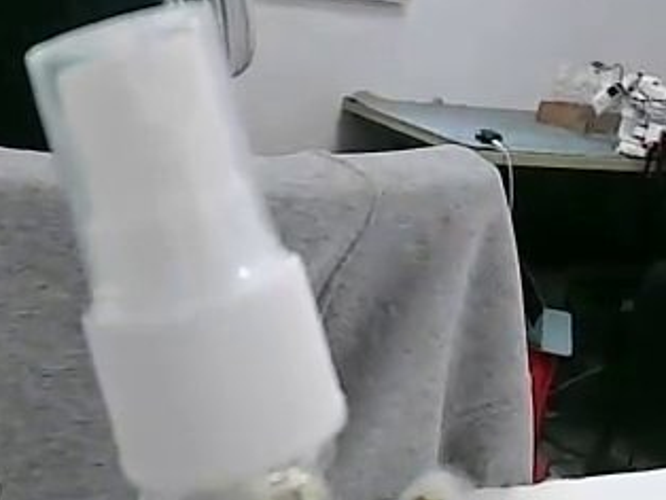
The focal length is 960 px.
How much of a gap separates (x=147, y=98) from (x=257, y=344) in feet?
0.082

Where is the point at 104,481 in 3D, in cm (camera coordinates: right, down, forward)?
(-10.4, 10.7, 42.6)

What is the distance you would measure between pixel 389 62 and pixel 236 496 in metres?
2.698

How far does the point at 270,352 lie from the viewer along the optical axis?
3.60 inches

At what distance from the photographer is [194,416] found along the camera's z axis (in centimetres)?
8.9

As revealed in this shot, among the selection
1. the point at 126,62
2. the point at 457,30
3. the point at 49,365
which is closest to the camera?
the point at 126,62

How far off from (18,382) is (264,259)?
33.8 centimetres

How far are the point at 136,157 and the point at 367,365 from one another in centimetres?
40.6

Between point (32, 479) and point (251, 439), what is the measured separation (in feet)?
1.172

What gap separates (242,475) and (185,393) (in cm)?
1.0

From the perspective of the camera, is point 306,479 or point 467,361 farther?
point 467,361

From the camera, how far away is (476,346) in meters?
0.510

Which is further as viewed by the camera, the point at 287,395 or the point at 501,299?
the point at 501,299

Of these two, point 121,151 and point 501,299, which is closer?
point 121,151

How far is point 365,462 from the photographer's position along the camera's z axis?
49.3cm

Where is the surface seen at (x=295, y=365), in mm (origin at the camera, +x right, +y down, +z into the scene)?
(-4, 11, 93)

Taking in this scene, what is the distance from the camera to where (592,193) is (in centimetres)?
208.7

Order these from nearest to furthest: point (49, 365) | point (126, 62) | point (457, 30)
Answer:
point (126, 62) < point (49, 365) < point (457, 30)

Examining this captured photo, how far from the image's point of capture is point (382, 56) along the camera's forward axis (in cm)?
272.0

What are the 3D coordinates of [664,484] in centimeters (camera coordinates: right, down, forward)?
(20.1, 14.4, 61.0)

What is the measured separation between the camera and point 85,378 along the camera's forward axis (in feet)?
1.343

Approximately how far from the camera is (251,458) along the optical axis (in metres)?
0.091

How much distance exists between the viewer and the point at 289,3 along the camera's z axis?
257.7 centimetres
